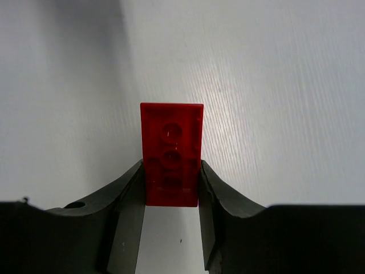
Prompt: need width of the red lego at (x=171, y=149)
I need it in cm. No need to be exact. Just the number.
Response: 3

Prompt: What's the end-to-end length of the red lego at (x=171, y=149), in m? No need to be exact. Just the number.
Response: 0.06

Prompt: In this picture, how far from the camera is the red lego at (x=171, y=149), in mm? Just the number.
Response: 127

